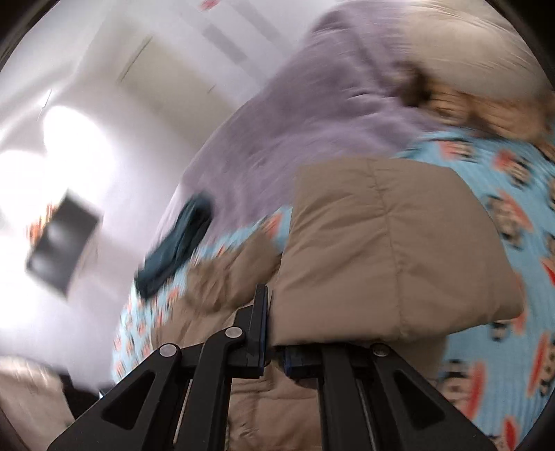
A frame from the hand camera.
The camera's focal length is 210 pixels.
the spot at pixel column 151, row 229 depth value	174 cm
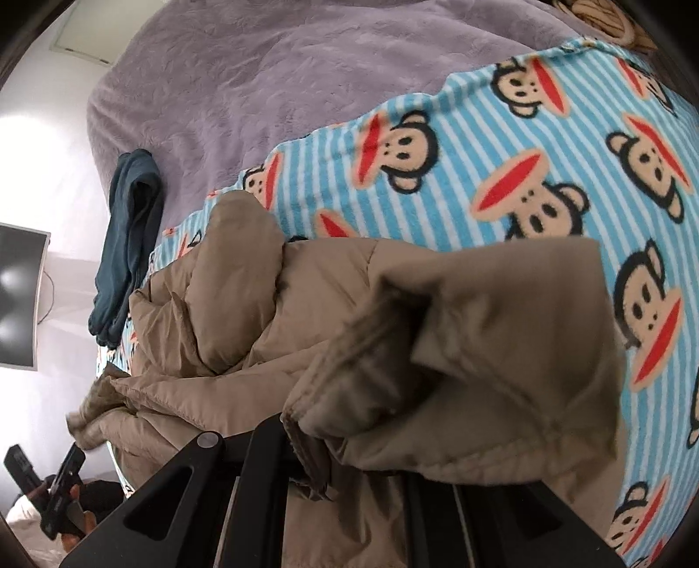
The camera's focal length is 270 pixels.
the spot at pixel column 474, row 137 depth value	15 cm
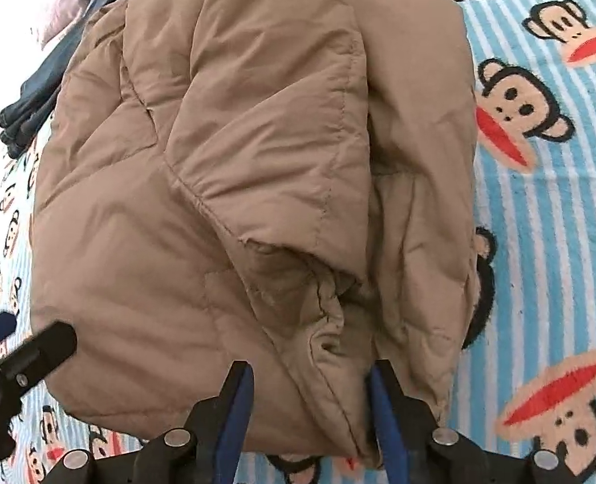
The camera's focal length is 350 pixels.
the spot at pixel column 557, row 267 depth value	15 cm
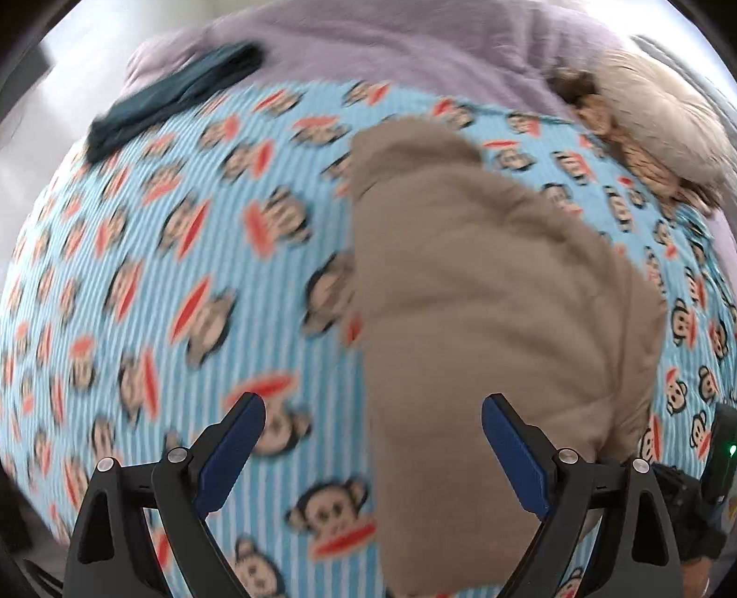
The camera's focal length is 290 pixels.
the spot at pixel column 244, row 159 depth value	32 cm
